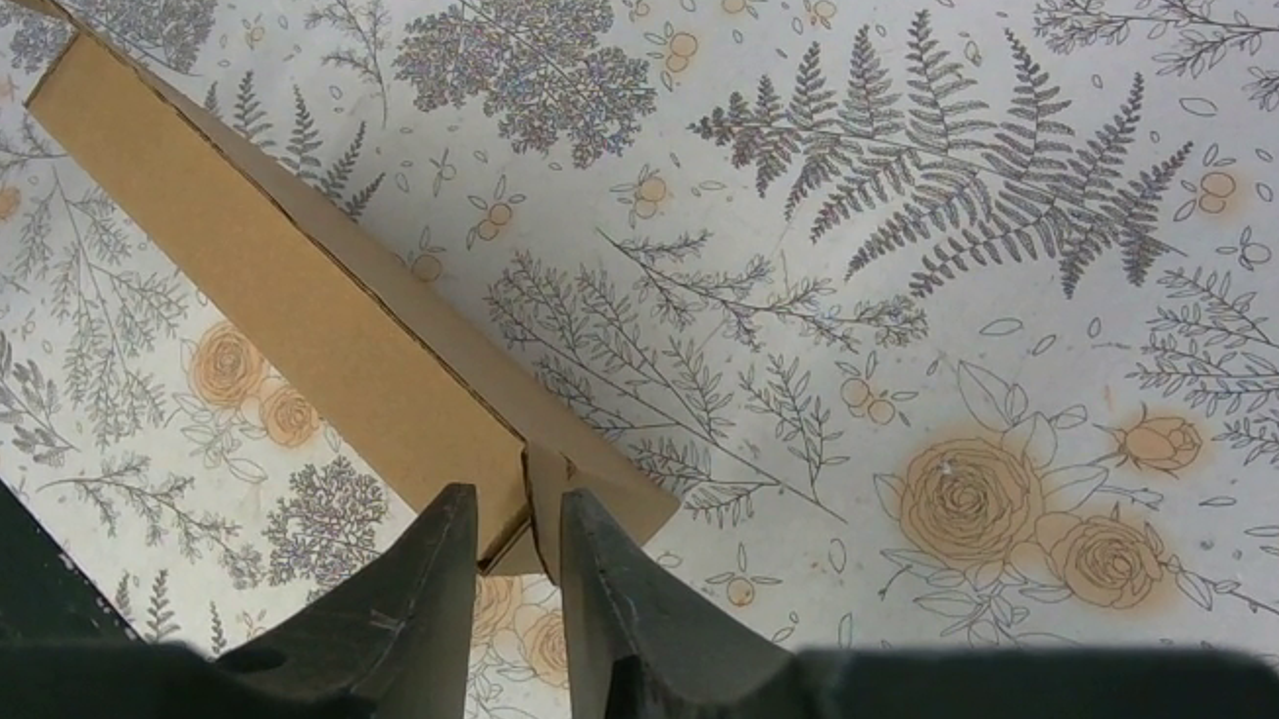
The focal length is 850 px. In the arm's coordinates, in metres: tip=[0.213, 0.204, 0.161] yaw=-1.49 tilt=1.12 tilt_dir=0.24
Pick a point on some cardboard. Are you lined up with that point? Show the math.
Cardboard: pixel (441, 410)
Spot straight below the gripper: (556, 514)
Error right in the image ≈ -0.025 m
Error up in the image ≈ 0.023 m
Image right, in the arm's axes = (cos(yaw), sin(yaw)) = (cos(-1.49), sin(-1.49)) = (0.081, -0.997)
Image up, in the arm's axes = (-sin(yaw), cos(yaw)) = (0.997, 0.081)
Move = error right × image right + error up × image up = -0.025 × (0.081, -0.997) + 0.023 × (0.997, 0.081) = (0.021, 0.027) m
New position = tip + move = (0.213, 0.204) + (0.021, 0.027) = (0.234, 0.231) m
Distance to move = √(0.021² + 0.027²) = 0.034 m
Lined up (within 0.02 m)? 0.034 ≥ 0.02, so no
